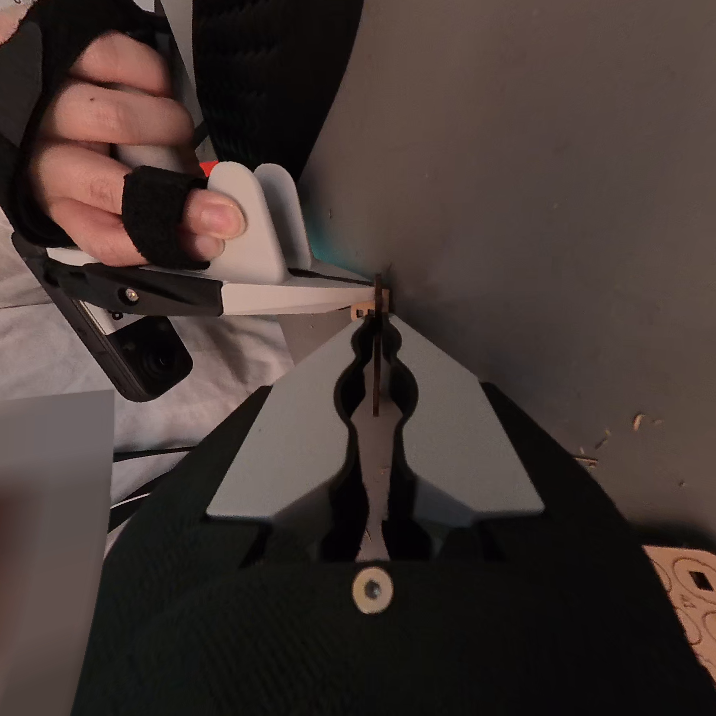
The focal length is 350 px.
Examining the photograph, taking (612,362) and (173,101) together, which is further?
(173,101)

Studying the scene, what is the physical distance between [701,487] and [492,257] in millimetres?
78

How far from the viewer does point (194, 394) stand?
0.34 metres

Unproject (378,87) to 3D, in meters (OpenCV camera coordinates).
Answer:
(0.008, -0.101, 0.127)

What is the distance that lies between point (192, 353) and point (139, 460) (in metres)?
0.10

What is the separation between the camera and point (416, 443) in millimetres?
78

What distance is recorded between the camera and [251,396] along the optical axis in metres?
0.09

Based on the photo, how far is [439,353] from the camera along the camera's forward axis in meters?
0.11

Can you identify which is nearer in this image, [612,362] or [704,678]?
[704,678]

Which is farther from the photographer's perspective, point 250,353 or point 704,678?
point 250,353

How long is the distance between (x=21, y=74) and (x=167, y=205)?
0.195 feet

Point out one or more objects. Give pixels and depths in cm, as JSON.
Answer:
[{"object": "long flat wooden strip", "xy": [376, 381], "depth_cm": 17.2}]

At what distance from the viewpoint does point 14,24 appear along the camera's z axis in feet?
0.41

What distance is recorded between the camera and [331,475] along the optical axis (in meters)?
0.07

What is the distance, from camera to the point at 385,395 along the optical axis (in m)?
0.18

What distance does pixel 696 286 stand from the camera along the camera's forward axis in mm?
68

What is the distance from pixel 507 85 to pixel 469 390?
3.22 inches

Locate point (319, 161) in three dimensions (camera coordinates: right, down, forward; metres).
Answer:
(-0.019, -0.100, 0.175)
